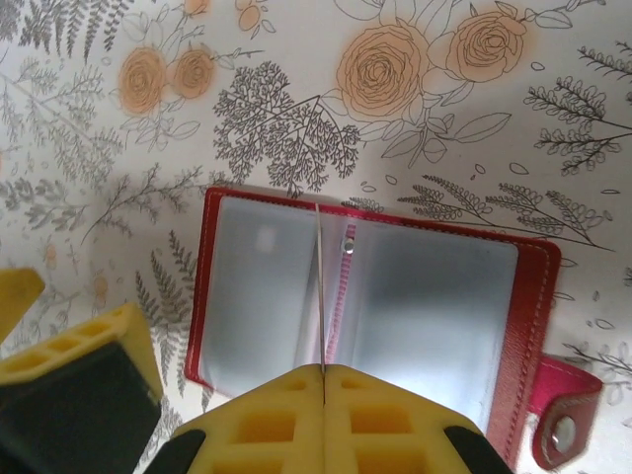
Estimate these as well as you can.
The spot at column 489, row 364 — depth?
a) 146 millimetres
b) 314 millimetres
a)
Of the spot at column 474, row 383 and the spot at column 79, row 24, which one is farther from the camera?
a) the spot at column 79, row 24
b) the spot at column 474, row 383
a)
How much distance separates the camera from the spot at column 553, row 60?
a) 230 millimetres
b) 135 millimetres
b)
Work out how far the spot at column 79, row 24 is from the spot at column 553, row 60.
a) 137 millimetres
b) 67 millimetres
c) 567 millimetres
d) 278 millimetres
d)
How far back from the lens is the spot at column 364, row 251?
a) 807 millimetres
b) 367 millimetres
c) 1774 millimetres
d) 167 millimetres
d)
